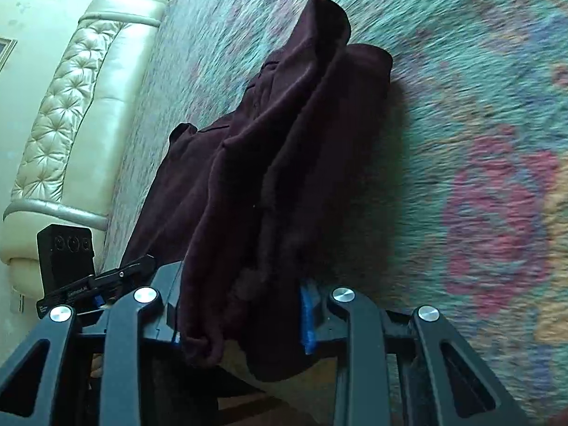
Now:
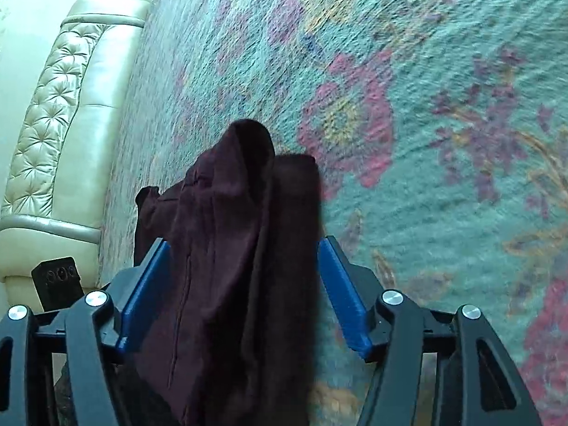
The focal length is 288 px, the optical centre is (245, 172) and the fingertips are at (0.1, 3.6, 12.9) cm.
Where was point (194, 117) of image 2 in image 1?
[205, 101]
